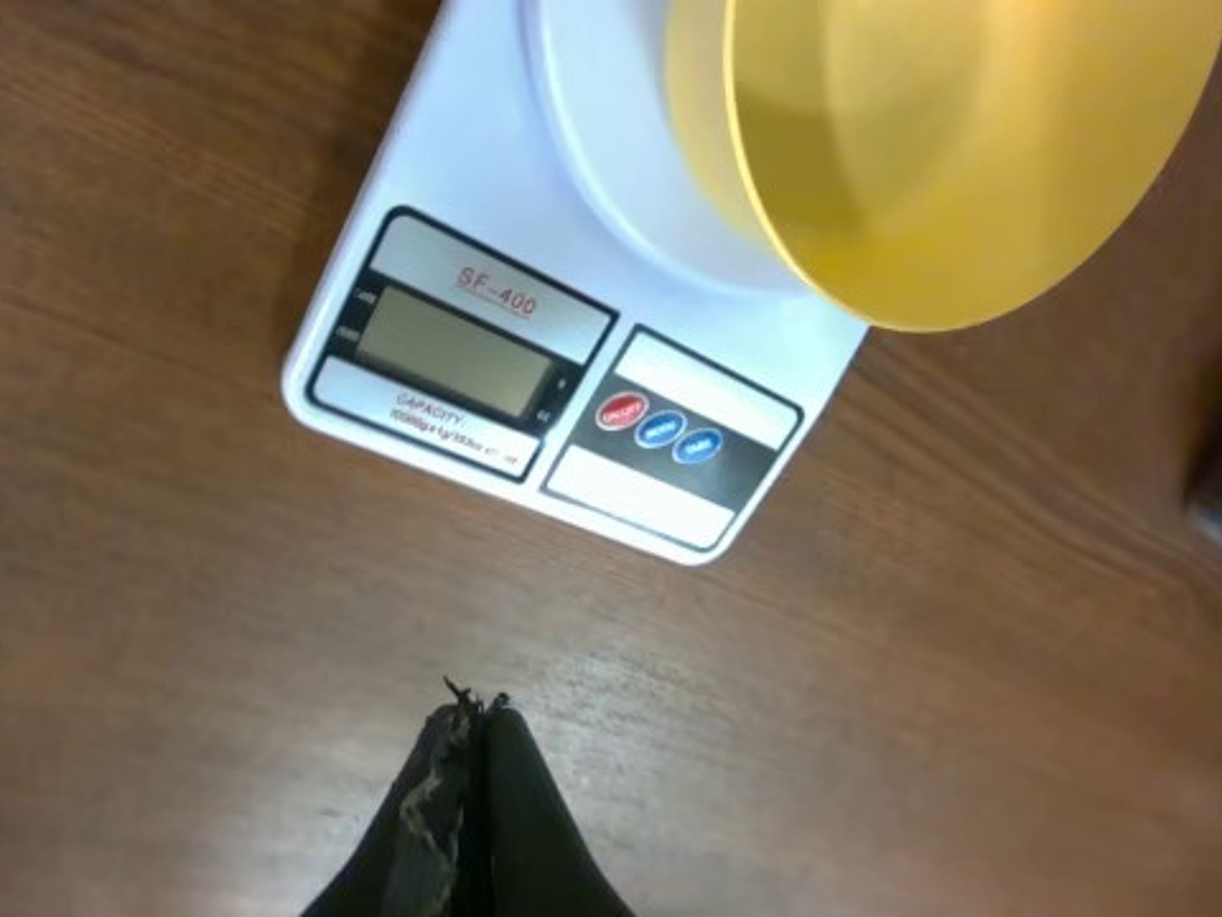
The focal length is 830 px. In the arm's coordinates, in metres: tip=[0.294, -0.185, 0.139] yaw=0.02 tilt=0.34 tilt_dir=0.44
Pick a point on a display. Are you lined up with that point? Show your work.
Display: pixel (426, 342)
Spot straight below the gripper: (328, 431)
Error right in the picture ≈ 0.026 m
Error up in the picture ≈ 0.023 m
Picture right, in the arm's axes = (cos(yaw), sin(yaw)) = (cos(0.02), sin(0.02)) = (1.000, 0.020)
Picture up, in the arm's axes = (-sin(yaw), cos(yaw)) = (-0.020, 1.000)
Move = error right × picture right + error up × picture up = 0.026 × (1.000, 0.020) + 0.023 × (-0.020, 1.000) = (0.026, 0.024) m
New position = tip + move = (0.294, -0.185) + (0.026, 0.024) = (0.320, -0.161) m
Length of the move = √(0.026² + 0.024²) = 0.035 m
Lined up (within 0.02 m)? 0.035 ≥ 0.02, so no
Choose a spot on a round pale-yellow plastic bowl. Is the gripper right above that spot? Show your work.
Round pale-yellow plastic bowl: pixel (930, 138)
Spot straight below the gripper: (328, 431)
Error right in the picture ≈ 0.153 m
Error up in the picture ≈ 0.075 m
Picture right, in the arm's axes = (cos(yaw), sin(yaw)) = (cos(0.02), sin(0.02)) = (1.000, 0.020)
Picture up, in the arm's axes = (-sin(yaw), cos(yaw)) = (-0.020, 1.000)
Move = error right × picture right + error up × picture up = 0.153 × (1.000, 0.020) + 0.075 × (-0.020, 1.000) = (0.151, 0.078) m
New position = tip + move = (0.294, -0.185) + (0.151, 0.078) = (0.445, -0.107) m
Length of the move = √(0.151² + 0.078²) = 0.170 m
Lined up (within 0.02 m)? 0.170 ≥ 0.02, so no
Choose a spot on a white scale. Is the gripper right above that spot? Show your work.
White scale: pixel (561, 345)
Spot straight below the gripper: (328, 431)
Error right in the picture ≈ 0.063 m
Error up in the picture ≈ 0.021 m
Picture right, in the arm's axes = (cos(yaw), sin(yaw)) = (cos(0.02), sin(0.02)) = (1.000, 0.020)
Picture up, in the arm's axes = (-sin(yaw), cos(yaw)) = (-0.020, 1.000)
Move = error right × picture right + error up × picture up = 0.063 × (1.000, 0.020) + 0.021 × (-0.020, 1.000) = (0.063, 0.022) m
New position = tip + move = (0.294, -0.185) + (0.063, 0.022) = (0.357, -0.163) m
Length of the move = √(0.063² + 0.022²) = 0.067 m
Lined up (within 0.02 m)? 0.067 ≥ 0.02, so no
